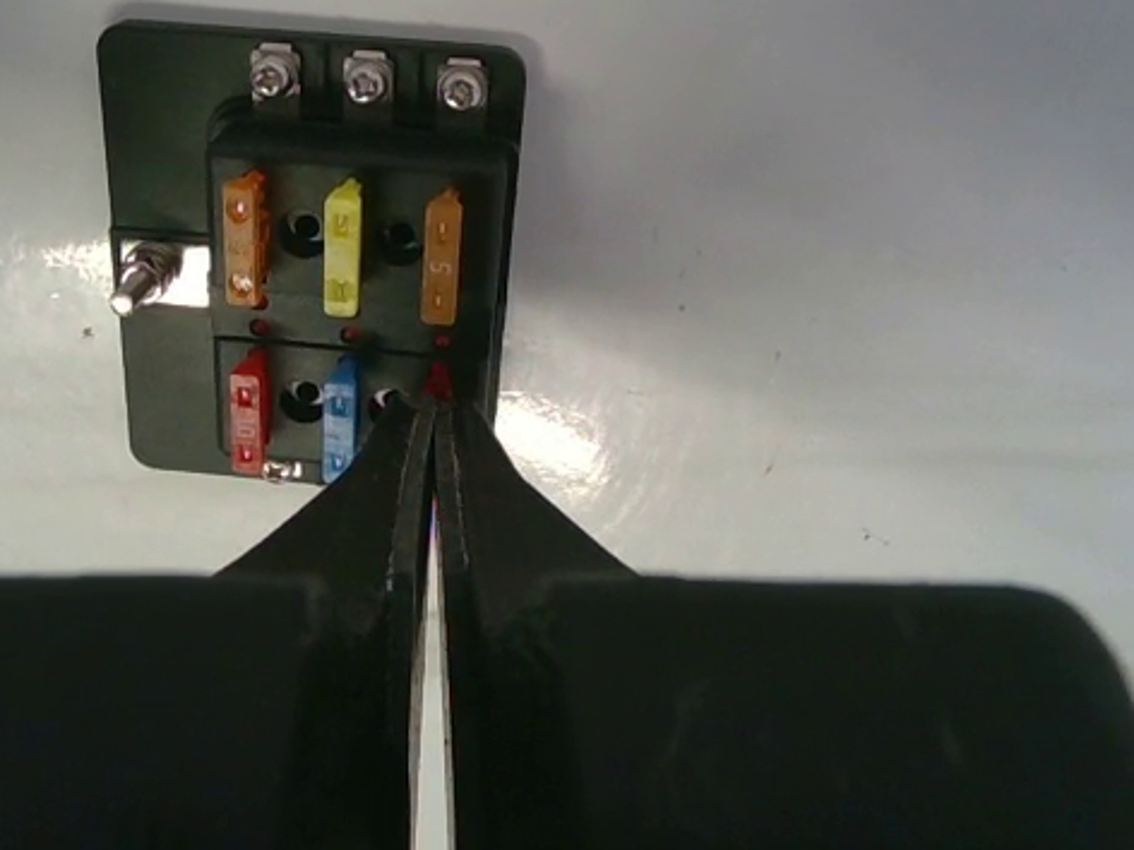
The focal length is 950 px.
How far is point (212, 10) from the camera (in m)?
0.15
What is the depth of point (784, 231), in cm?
16.4
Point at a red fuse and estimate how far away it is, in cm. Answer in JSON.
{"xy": [248, 380], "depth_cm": 15.6}
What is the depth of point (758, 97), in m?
0.15
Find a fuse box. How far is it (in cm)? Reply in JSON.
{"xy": [313, 183], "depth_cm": 14.6}
